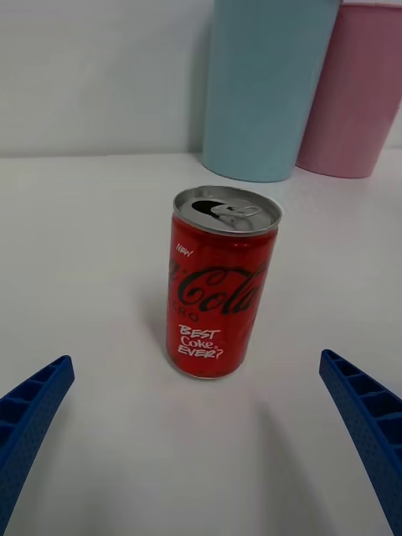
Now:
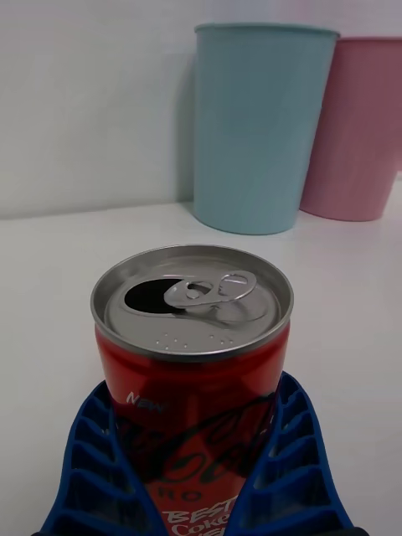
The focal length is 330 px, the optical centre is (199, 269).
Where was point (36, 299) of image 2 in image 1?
[73, 214]
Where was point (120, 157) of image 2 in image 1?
[139, 106]
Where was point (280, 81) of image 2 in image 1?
[286, 41]
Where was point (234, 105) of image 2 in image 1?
[245, 62]
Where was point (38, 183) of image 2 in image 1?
[65, 126]
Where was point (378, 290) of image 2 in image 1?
[354, 226]
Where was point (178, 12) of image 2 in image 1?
out of view
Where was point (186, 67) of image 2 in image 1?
[203, 24]
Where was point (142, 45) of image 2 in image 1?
[165, 0]
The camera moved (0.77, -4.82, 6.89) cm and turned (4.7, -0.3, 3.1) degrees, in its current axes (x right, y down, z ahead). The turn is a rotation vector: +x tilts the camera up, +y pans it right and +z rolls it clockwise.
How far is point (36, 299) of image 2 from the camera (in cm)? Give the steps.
Same point in image 1: (73, 214)
Lens distortion: small
Without the rotation = (73, 214) rotated by (-4.7, 0.3, -3.1) degrees = (74, 248)
Parallax in y = 248 − 299 = -51 px
Pixels from centre = 248 − 269 = -21 px
Depth = (focal length × move down − pixels from centre × move ahead) / parallax = (330 × (-4.82) − (-21) × 6.89) / (-51) = (-1590.6 − (-144.69)) / (-51) = -1445.91 / (-51) = 28.4 cm
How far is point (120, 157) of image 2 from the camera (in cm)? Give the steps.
Same point in image 1: (139, 106)
Lens distortion: small
Without the rotation = (139, 106) rotated by (-4.7, 0.3, -3.1) degrees = (135, 142)
Parallax in x = 135 − 120 = 15 px
Pixels from centre = 135 − 199 = -64 px
Depth = (focal length × move right − pixels from centre × move ahead) / parallax = (330 × 0.77 − (-64) × 6.89) / 15 = (254.1 − (-440.96)) / 15 = 695.06 / 15 = 46.3 cm
